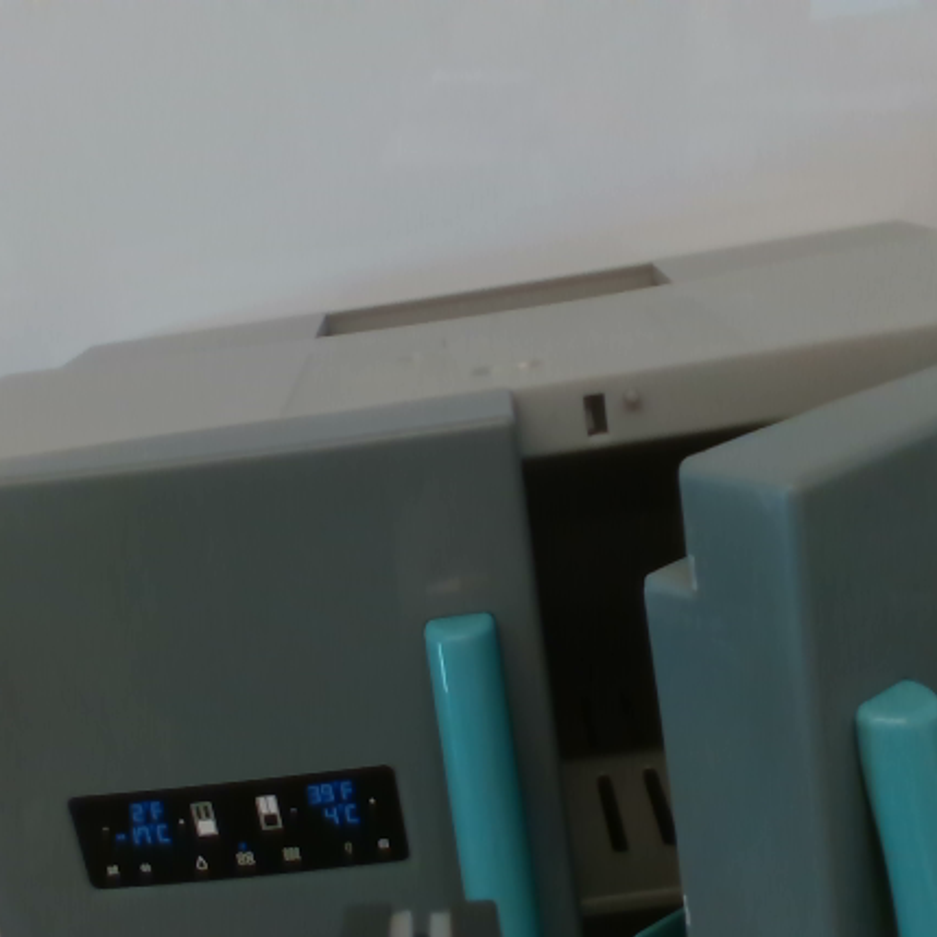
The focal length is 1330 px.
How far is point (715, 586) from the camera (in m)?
0.249
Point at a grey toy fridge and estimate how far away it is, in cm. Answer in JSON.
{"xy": [370, 416], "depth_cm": 31.5}
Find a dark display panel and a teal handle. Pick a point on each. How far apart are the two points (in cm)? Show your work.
Dark display panel: pixel (241, 824), depth ≈ 32.7 cm
Teal handle: pixel (483, 809), depth ≈ 31.2 cm
Gap in the image plane ≈ 5.9 cm
Depth gap = 32.7 - 31.2 = 1.5 cm
Straight-line distance = sqrt(gap in the image plane^2 + depth gap^2) = sqrt(5.9^2 + 1.5^2) = 6.1 cm
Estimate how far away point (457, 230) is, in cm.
49.2
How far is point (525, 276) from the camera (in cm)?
49.7
